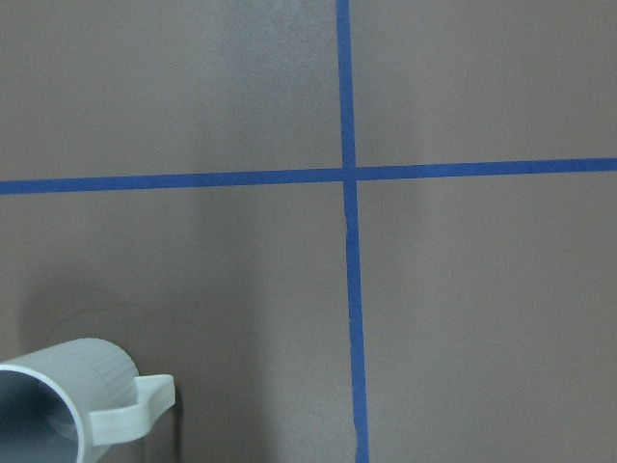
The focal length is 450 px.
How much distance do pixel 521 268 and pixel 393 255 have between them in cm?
9.6

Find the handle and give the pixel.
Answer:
(146,391)

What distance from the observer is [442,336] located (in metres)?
0.331

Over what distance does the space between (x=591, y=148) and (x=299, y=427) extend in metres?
0.304

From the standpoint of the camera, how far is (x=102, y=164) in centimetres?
33.3

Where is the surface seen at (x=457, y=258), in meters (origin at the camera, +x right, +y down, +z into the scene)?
(0.111, 0.022, 0.334)

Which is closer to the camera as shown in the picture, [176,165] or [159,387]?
[159,387]

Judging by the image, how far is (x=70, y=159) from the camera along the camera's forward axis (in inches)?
13.08

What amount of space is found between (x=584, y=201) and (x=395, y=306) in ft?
0.540

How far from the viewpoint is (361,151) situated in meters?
0.337

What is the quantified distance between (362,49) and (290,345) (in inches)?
9.04

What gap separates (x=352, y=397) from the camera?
12.90 inches

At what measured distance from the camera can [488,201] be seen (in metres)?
0.336

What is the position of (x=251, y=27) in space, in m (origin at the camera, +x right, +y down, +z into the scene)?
(-0.045, -0.154, 0.339)

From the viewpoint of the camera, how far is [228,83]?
33.7 cm

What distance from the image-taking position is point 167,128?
33.5 centimetres

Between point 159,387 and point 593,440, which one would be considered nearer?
point 159,387
